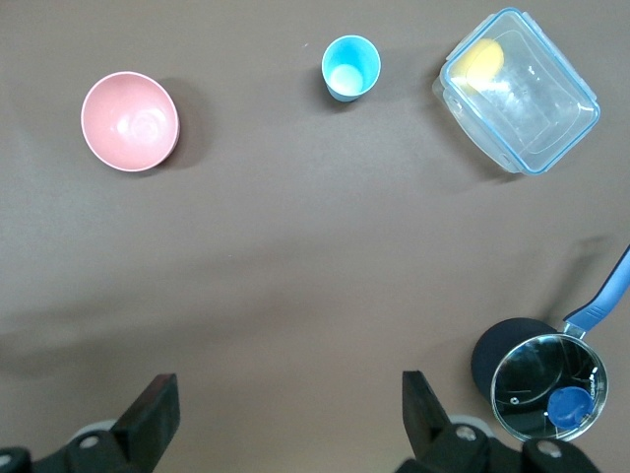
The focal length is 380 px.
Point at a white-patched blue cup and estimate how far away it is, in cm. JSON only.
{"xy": [350, 61], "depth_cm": 55.7}
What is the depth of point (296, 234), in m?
0.601
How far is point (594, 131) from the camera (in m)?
0.585
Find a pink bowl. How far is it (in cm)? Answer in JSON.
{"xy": [130, 120], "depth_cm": 56.4}
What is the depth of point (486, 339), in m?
0.609
